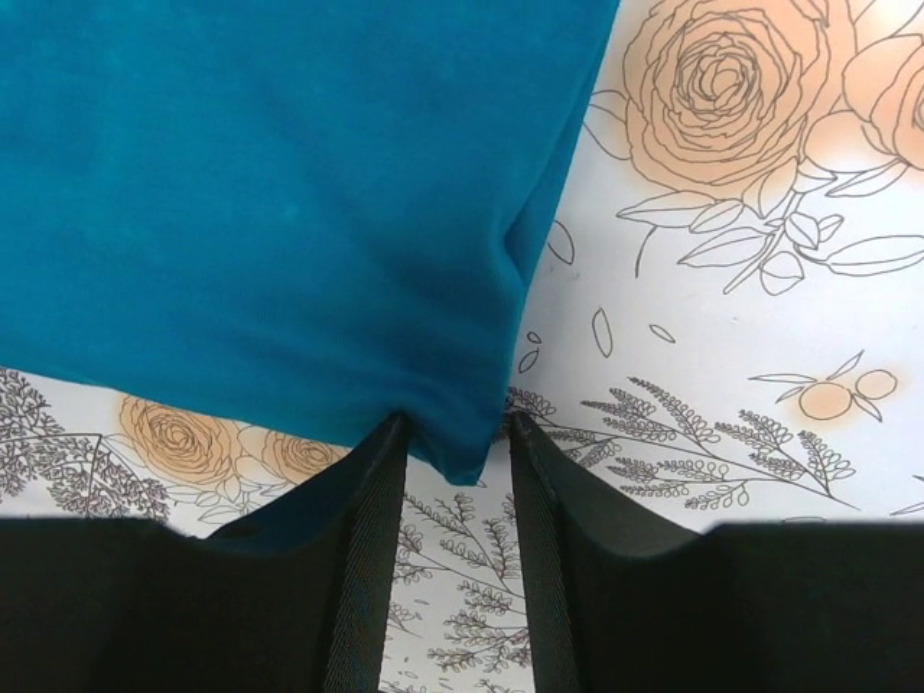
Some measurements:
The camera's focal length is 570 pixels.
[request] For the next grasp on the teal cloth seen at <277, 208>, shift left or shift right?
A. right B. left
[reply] B. left
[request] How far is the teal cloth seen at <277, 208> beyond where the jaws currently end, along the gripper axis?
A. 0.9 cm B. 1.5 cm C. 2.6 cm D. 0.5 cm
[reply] C. 2.6 cm
